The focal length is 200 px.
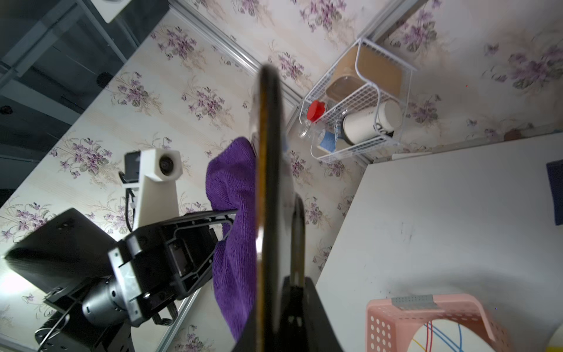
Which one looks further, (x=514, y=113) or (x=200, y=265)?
(x=514, y=113)

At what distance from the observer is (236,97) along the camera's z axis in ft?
2.460

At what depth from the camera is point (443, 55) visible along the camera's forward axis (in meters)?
0.429

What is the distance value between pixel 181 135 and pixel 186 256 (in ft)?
1.970

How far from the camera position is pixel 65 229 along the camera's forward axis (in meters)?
0.188

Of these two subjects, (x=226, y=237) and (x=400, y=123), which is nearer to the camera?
(x=226, y=237)

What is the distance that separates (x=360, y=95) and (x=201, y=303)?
2.524 feet

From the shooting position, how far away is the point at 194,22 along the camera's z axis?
692 millimetres

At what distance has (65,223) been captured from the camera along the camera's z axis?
19.0 centimetres

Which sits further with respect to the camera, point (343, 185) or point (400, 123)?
point (343, 185)

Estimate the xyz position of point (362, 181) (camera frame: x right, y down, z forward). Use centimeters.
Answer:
(33.5, 2.5, 83.3)

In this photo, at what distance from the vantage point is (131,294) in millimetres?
154

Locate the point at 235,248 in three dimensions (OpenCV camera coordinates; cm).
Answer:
(-4.0, 5.8, 16.6)

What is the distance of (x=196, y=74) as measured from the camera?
27.81 inches

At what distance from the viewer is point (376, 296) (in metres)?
0.520

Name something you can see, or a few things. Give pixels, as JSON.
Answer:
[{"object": "plate", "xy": [269, 183]}]

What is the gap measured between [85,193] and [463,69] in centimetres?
102.8

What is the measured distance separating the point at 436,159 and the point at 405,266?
1.012 feet
